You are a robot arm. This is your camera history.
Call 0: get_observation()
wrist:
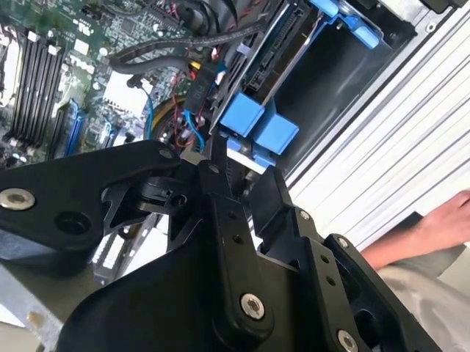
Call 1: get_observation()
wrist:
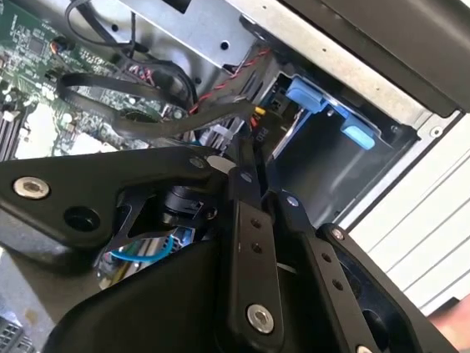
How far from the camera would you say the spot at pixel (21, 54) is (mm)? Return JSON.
{"result_mm": 284}
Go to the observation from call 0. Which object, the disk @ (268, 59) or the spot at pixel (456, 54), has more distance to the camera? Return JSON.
{"result": "spot at pixel (456, 54)"}
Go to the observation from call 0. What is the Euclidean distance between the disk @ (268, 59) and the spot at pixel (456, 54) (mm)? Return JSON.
{"result_mm": 253}
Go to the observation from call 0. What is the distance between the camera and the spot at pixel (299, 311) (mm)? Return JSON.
{"result_mm": 79}
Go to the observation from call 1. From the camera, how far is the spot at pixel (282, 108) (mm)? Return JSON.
{"result_mm": 162}
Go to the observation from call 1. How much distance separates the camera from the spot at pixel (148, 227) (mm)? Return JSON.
{"result_mm": 104}
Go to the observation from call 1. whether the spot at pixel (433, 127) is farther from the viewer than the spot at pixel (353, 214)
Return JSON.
{"result": false}
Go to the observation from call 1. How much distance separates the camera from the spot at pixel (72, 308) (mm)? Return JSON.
{"result_mm": 61}
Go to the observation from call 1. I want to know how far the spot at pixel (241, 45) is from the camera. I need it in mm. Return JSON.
{"result_mm": 198}
